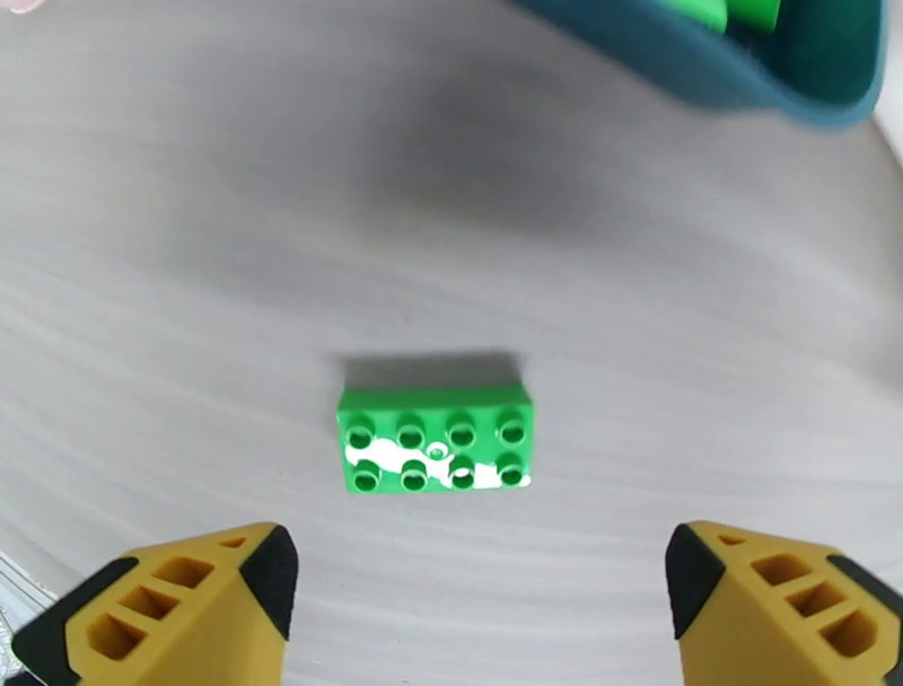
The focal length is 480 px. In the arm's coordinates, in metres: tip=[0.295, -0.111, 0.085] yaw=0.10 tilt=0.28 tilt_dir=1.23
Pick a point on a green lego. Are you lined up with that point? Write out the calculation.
Green lego: at (434, 440)
Where the gripper would land: (446, 446)
Error right in the picture ≈ -0.005 m
Error up in the picture ≈ 0.002 m
Picture right, in the arm's axes = (cos(yaw), sin(yaw)) = (cos(0.10), sin(0.10)) = (0.995, 0.100)
Picture up, in the arm's axes = (-sin(yaw), cos(yaw)) = (-0.100, 0.995)
Move = error right × picture right + error up × picture up = -0.005 × (0.995, 0.100) + 0.002 × (-0.100, 0.995) = (-0.005, 0.001) m
New position = tip + move = (0.295, -0.111) + (-0.005, 0.001) = (0.290, -0.110) m
Distance to move = √((-0.005)² + 0.001²) = 0.005 m
Lined up (within 0.02 m)? 0.005 < 0.02, so yes
